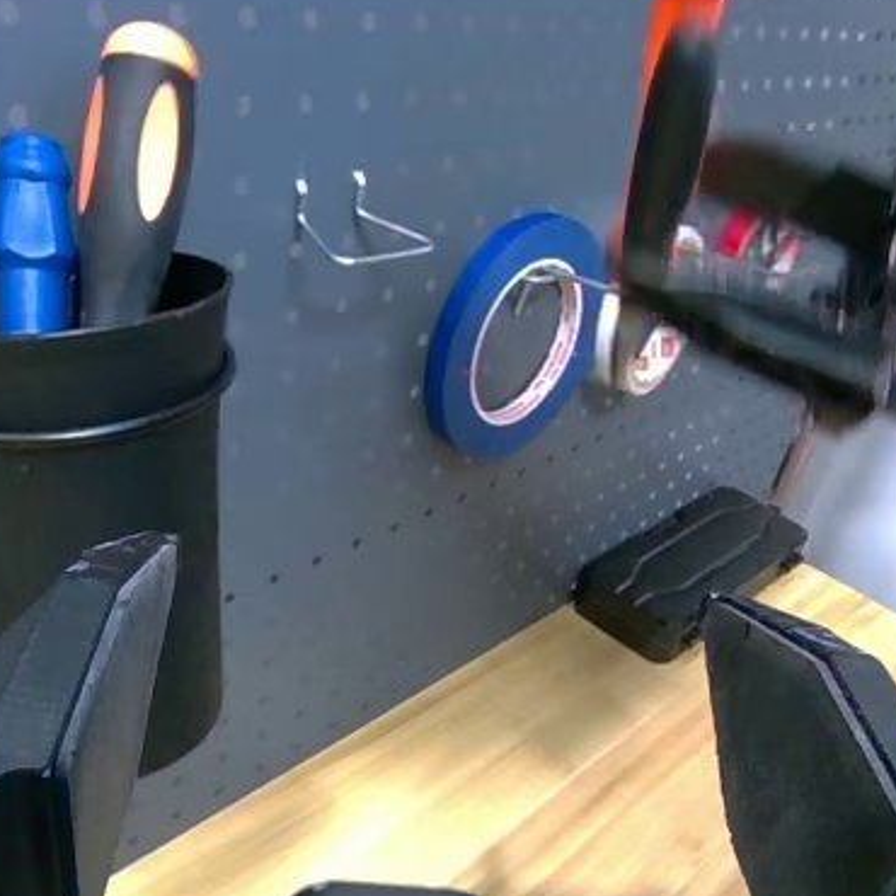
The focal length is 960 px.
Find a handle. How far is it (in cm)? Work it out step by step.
Location: (139, 131)
Edges: (80, 169), (188, 182)
Apparent size = √((188 - 80)² + (182 - 169)²) = 109 px
Physical size ≈ 2.6 cm
Distance from the camera = focal length · physical size / apparent size = 960 · 2.6 / 109 = 22.9 cm
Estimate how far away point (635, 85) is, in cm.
44.1
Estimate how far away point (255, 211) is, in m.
0.323
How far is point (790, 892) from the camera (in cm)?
9.4
